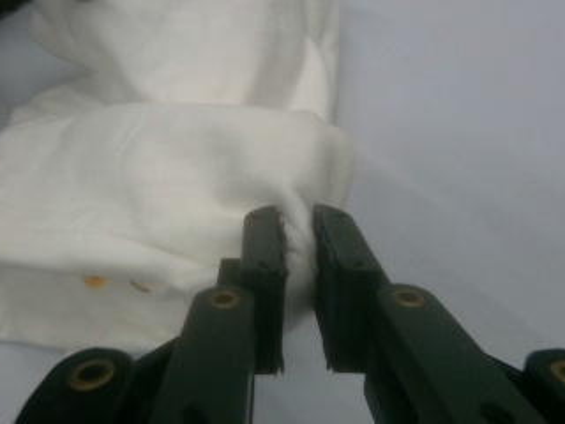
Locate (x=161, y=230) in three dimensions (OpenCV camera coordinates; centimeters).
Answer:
(-3.5, 0.5, 10.9)

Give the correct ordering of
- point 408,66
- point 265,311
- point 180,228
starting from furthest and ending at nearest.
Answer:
point 408,66, point 180,228, point 265,311

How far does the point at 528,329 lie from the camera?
145 millimetres

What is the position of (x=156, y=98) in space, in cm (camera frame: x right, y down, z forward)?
(-5.8, -5.2, 17.3)

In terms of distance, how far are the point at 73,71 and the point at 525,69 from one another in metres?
0.268

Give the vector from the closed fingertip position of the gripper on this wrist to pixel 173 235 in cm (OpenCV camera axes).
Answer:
(-3.3, 0.0, -0.5)

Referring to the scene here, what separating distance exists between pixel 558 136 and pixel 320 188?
0.421ft

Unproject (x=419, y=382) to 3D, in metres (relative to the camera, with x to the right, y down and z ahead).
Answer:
(0.019, 0.024, 0.054)

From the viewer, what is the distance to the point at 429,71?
0.700 ft

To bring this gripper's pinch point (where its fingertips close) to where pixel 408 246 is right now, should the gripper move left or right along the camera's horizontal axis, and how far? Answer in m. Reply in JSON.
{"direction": "right", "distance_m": 0.051}

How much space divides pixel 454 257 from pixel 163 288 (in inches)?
4.61

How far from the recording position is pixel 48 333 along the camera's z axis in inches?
6.44

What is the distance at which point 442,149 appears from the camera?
0.608 feet

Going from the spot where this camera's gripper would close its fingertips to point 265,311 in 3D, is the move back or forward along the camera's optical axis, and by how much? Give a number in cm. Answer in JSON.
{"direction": "back", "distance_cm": 3.7}

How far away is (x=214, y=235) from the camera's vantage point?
0.106 m

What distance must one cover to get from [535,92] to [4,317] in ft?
0.912

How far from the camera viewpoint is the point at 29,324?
0.547 ft

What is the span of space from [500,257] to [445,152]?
54 mm

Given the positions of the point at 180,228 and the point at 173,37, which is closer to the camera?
the point at 180,228

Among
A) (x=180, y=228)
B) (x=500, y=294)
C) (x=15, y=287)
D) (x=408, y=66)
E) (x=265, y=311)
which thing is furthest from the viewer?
(x=408, y=66)

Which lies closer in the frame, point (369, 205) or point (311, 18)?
point (369, 205)

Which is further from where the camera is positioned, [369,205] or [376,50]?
[376,50]

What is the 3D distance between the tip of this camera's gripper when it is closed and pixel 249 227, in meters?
0.023

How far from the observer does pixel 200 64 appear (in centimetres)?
17.6

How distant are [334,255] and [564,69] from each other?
0.198 m

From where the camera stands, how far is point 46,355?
16.0cm

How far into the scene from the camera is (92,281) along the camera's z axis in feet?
0.525
